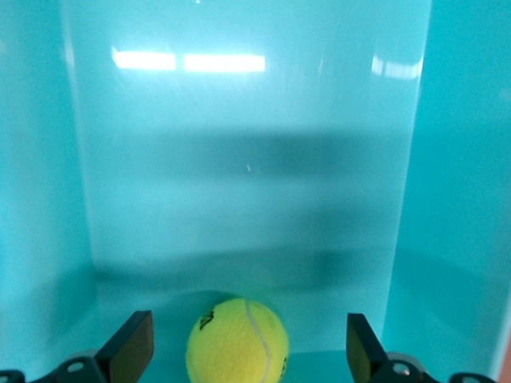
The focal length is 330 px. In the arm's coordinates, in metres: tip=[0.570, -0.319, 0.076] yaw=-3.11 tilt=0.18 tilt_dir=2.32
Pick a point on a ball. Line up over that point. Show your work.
Ball: at (238, 350)
Spot straight below the gripper: (246, 260)
Offset right in the image ≈ -0.007 m
Offset up in the image ≈ -0.035 m
Image right, in the arm's axes = (cos(yaw), sin(yaw)) = (cos(-3.11), sin(-3.11)) = (-1.000, -0.032)
Image up, in the arm's axes = (-sin(yaw), cos(yaw)) = (0.032, -1.000)
Move = offset right * image right + offset up * image up = -0.007 * (-1.000, -0.032) + (-0.035) * (0.032, -1.000) = (0.006, 0.035) m
Goal = tip + move = (0.570, -0.319) + (0.006, 0.035) = (0.576, -0.284) m
Distance to move = sqrt(0.006^2 + 0.035^2) = 0.036 m
Lined up before moving (within 0.02 m)? 0.036 >= 0.02, so no
